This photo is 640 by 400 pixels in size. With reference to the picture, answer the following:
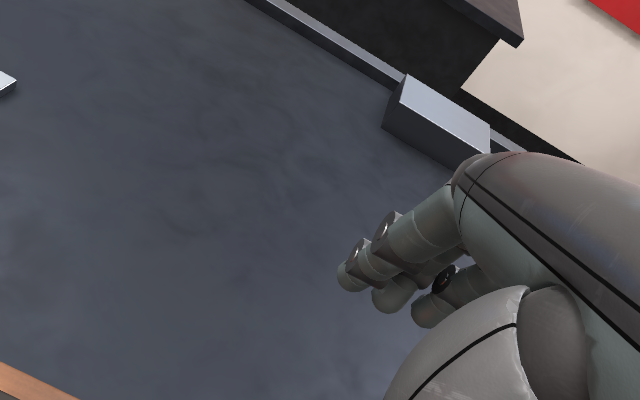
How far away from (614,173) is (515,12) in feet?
5.77

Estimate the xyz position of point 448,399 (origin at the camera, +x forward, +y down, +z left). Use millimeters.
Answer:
(85, 34, -22)

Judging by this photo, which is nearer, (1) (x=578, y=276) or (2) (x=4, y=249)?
(1) (x=578, y=276)

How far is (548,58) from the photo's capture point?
2751 millimetres

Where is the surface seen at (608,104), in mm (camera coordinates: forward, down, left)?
(2824, -536, -1618)

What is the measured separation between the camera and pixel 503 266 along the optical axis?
10.3 centimetres

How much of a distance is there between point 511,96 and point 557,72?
26.7 cm

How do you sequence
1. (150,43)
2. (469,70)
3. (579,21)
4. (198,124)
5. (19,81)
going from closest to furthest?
(19,81) < (198,124) < (150,43) < (469,70) < (579,21)

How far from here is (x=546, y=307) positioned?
8.3cm

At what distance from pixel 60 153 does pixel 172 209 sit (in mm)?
127

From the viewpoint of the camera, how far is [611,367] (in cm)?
6.8

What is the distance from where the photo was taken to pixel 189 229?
536 mm

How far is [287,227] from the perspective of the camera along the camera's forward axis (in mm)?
603

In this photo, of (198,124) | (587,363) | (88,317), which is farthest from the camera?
(198,124)

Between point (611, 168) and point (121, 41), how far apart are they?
312.5 centimetres

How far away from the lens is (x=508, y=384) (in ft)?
0.26

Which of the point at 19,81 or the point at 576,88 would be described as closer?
the point at 19,81

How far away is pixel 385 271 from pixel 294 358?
1.066 feet

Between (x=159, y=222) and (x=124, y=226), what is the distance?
0.04m

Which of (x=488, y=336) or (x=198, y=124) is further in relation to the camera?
(x=198, y=124)

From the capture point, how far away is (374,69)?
36.92 inches

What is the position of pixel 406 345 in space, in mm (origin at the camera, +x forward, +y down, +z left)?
(571, 165, -98)

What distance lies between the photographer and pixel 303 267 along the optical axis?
0.57 m
